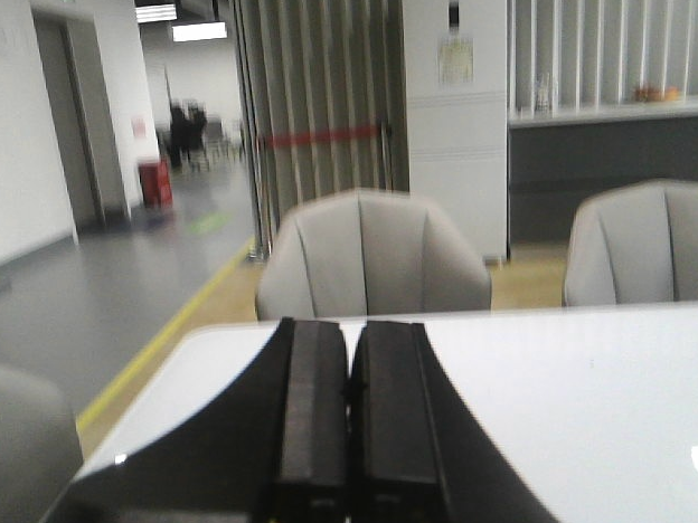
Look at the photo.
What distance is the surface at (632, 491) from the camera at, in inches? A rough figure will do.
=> Approximately 21 inches.
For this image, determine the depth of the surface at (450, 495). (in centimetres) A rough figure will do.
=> Approximately 7 centimetres.
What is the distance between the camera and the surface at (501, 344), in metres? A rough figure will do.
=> Approximately 0.84 metres.
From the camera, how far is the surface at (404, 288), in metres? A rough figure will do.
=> Approximately 1.24 metres.
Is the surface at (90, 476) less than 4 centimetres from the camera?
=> No.
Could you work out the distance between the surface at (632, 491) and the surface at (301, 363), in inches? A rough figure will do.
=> Approximately 22 inches.
